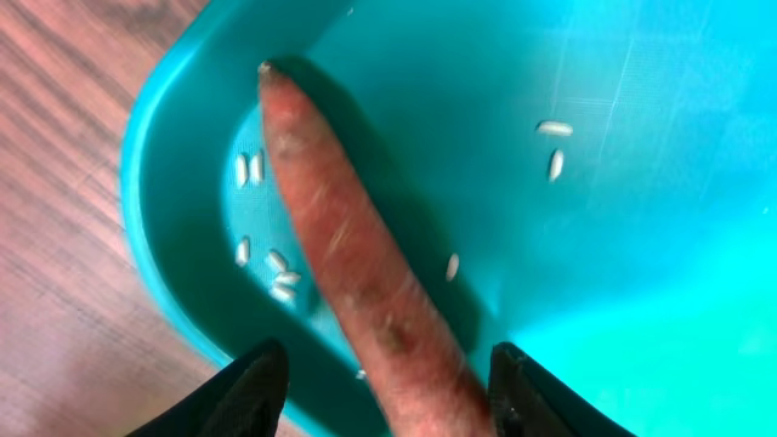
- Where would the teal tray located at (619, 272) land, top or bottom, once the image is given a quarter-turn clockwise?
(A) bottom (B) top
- A
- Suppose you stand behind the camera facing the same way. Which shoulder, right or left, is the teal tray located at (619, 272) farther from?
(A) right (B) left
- B
